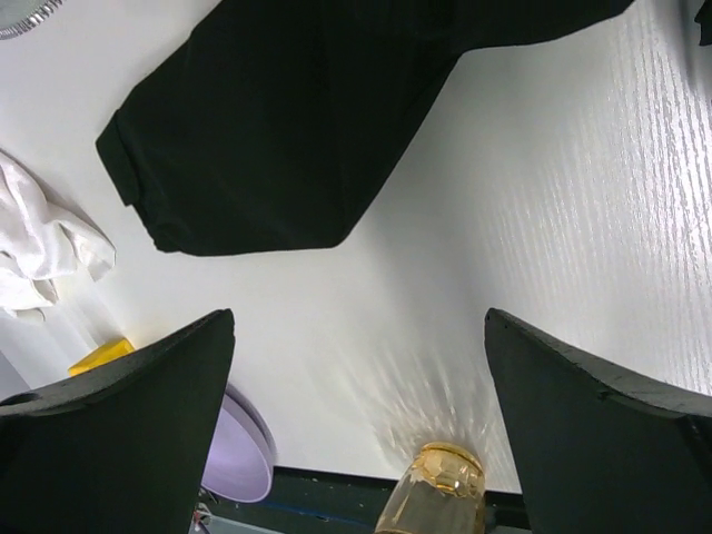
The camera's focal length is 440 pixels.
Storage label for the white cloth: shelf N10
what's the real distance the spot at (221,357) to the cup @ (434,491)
27.0 cm
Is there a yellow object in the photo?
Yes, there is.
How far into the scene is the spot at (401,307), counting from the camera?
32.2 cm
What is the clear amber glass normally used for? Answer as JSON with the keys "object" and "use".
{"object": "amber glass", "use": "holding drinks"}
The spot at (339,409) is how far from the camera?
41.3 cm
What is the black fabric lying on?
A white surface.
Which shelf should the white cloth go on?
The white cloth should go on shelf N10.
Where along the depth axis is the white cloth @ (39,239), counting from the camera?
43.8 cm
